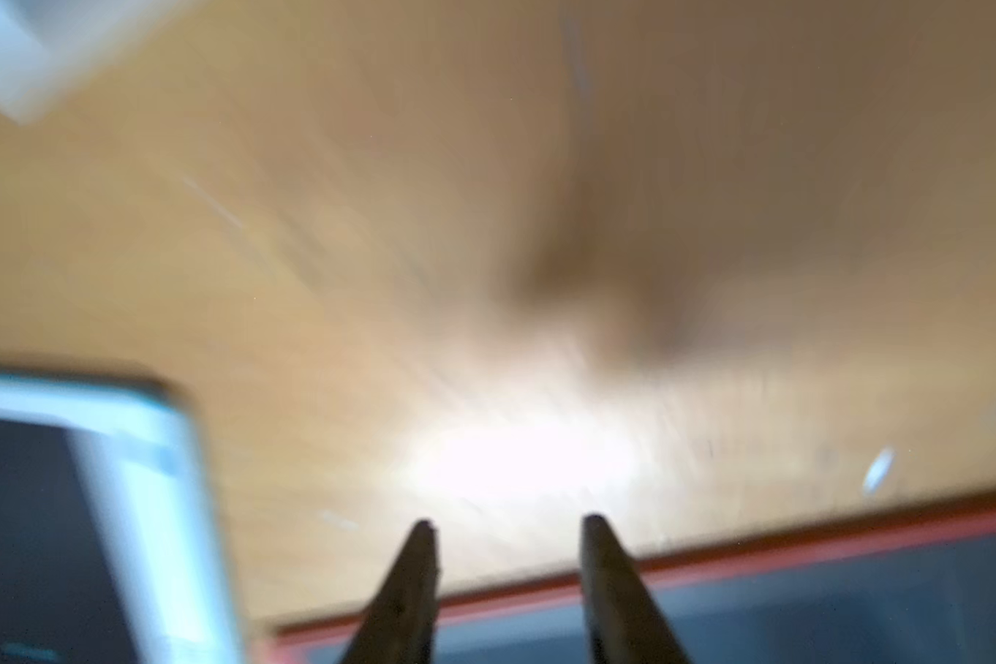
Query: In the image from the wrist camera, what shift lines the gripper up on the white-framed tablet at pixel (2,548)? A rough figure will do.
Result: left by 0.17 metres and down by 0.07 metres
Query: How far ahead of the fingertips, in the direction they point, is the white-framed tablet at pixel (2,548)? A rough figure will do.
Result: 0.05 metres
